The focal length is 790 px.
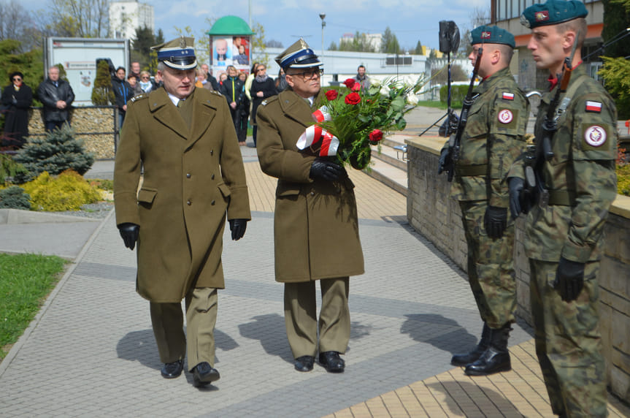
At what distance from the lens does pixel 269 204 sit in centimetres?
1330

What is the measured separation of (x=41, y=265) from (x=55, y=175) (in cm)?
574

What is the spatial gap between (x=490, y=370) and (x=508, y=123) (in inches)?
62.7

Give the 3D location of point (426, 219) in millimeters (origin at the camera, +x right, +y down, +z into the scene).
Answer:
(1426, 135, 10141)

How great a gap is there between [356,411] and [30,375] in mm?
2266

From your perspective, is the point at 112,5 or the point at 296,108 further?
the point at 112,5

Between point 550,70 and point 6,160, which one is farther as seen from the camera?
point 6,160

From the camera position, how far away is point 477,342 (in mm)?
5918

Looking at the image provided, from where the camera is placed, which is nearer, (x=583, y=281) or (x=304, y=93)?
(x=583, y=281)

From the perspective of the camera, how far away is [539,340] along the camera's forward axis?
384 centimetres

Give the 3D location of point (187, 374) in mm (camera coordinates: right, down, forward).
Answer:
(-867, 1122, 5391)

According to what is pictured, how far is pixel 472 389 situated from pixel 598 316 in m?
1.39

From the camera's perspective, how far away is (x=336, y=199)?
214 inches

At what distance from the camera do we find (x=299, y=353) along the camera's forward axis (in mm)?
5406

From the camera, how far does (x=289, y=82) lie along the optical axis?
5.45 metres

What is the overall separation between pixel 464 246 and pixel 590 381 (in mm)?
4685

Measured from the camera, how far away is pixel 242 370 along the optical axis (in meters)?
5.41

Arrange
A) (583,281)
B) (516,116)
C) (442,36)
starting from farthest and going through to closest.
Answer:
(442,36)
(516,116)
(583,281)

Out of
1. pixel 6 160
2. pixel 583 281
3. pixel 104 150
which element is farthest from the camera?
pixel 104 150

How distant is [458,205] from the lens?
8383 millimetres

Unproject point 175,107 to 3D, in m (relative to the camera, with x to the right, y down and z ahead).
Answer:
(-0.91, -0.66, 5.16)

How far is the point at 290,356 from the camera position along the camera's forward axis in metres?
5.69

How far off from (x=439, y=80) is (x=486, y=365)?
68.8 m
